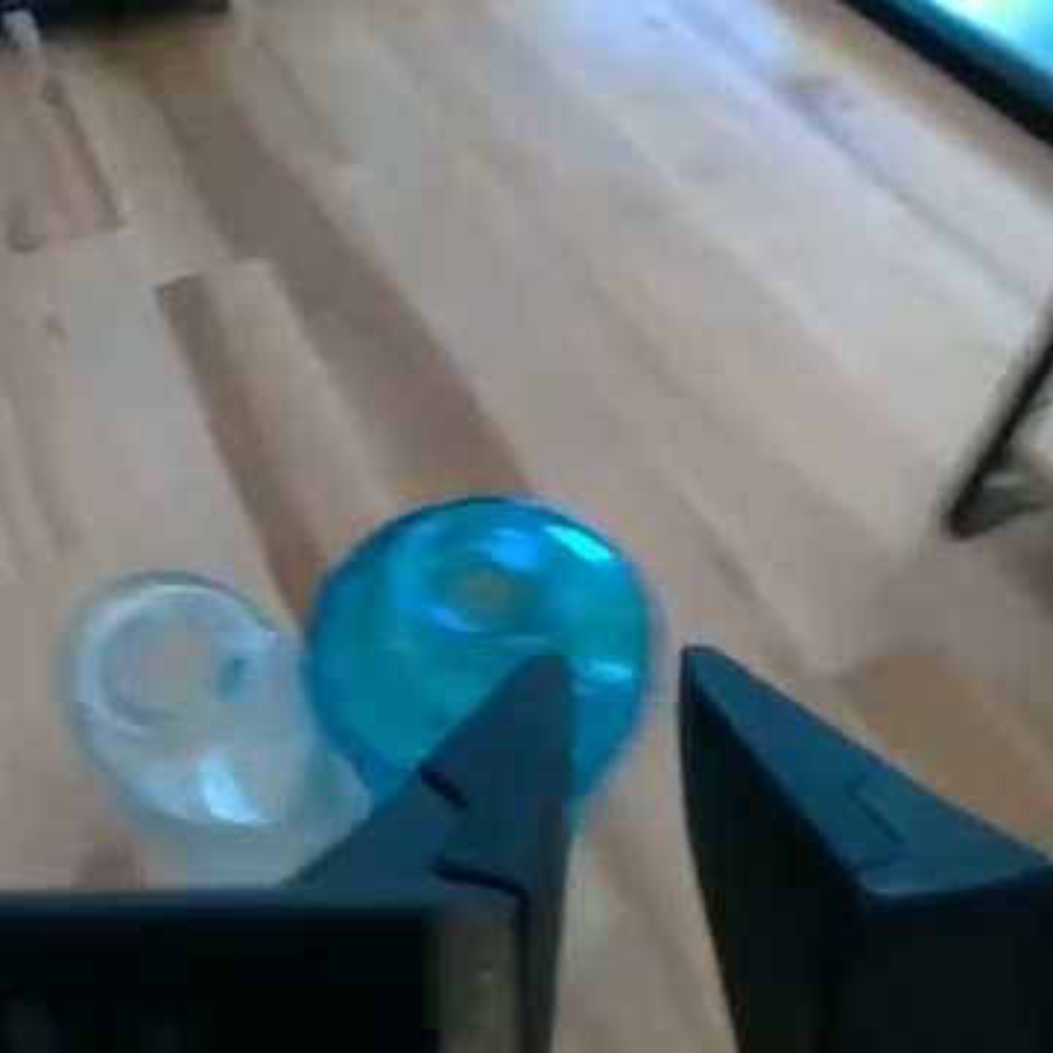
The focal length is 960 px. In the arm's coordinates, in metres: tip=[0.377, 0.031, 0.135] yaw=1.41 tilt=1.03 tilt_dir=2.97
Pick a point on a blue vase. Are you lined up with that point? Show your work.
Blue vase: at (475, 633)
Going straight down, the gripper lands at: (567, 990)
Error right in the picture ≈ -0.021 m
Error up in the picture ≈ 0.040 m
Picture right, in the arm's axes = (cos(yaw), sin(yaw)) = (cos(1.41), sin(1.41)) = (0.160, 0.987)
Picture up, in the arm's axes = (-sin(yaw), cos(yaw)) = (-0.987, 0.160)
Move = error right × picture right + error up × picture up = -0.021 × (0.160, 0.987) + 0.040 × (-0.987, 0.160) = (-0.043, -0.014) m
Target = tip + move = (0.377, 0.031) + (-0.043, -0.014) = (0.334, 0.017) m
Length of the move = √((-0.043)² + (-0.014)²) = 0.045 m
Lined up (within 0.02 m)? 0.045 ≥ 0.02, so no
